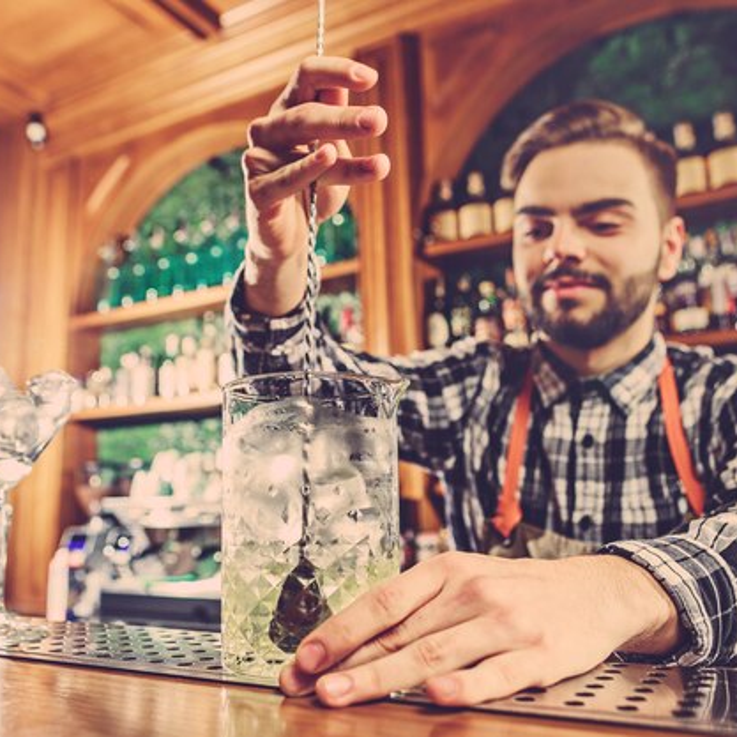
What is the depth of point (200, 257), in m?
3.34
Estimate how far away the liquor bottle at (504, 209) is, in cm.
254.3
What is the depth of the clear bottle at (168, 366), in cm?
327.9
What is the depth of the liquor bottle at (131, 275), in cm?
350.8
